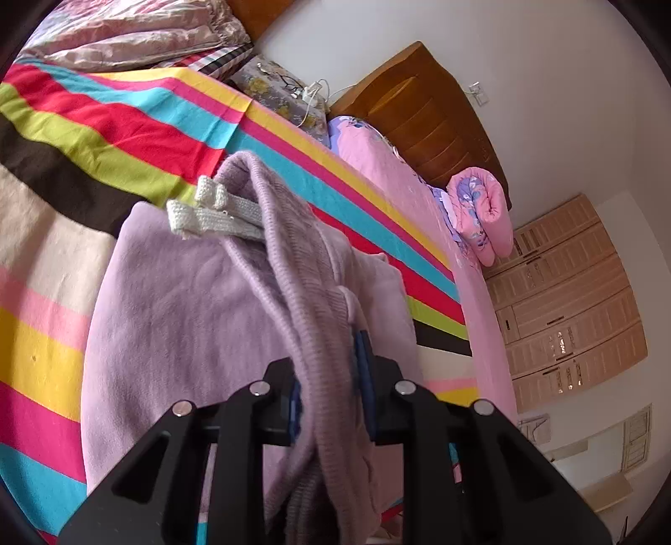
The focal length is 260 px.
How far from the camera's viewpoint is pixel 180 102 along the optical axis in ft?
0.728

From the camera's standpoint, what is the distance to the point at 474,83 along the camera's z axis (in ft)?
3.617

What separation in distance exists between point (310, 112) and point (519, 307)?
259.7 centimetres

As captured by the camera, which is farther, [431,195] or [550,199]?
[550,199]

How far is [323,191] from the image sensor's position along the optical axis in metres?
0.367

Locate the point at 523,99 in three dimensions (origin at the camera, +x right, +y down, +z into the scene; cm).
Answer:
(133.5, -124.7, 113.1)

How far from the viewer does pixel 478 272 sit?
180.2 centimetres

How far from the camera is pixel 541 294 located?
6.694 feet

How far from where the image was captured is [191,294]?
0.138 m

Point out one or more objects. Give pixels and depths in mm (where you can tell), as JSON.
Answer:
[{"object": "ribbed waistband", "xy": [294, 268]}, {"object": "white drawstring", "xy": [214, 218], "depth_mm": 99}]

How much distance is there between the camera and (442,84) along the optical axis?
3.518ft

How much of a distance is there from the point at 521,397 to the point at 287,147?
2.826m

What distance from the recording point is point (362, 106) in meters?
1.179

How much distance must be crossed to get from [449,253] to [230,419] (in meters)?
1.346

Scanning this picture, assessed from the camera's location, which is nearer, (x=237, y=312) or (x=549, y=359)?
(x=237, y=312)

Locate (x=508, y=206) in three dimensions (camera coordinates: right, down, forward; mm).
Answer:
(1591, -636, 1919)

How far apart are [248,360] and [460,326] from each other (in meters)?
0.599

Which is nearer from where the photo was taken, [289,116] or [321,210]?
[321,210]
